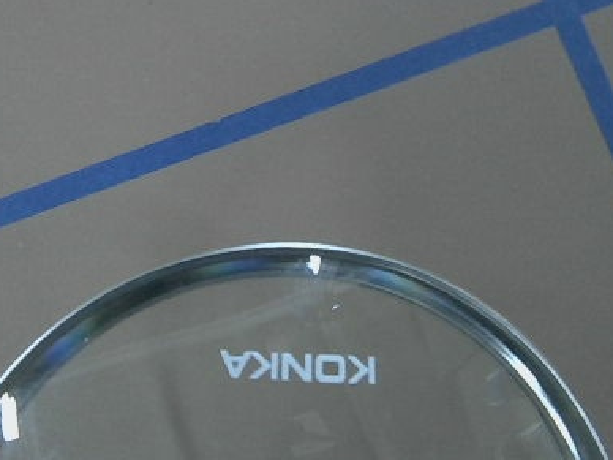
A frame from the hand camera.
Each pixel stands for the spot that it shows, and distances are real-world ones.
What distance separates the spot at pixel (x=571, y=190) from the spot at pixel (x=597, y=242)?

It comes to 0.8 inches.

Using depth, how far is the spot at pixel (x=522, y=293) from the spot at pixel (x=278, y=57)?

Just about 4.8 inches.

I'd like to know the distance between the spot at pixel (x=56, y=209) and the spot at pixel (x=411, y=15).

Around 5.8 inches, point to point.

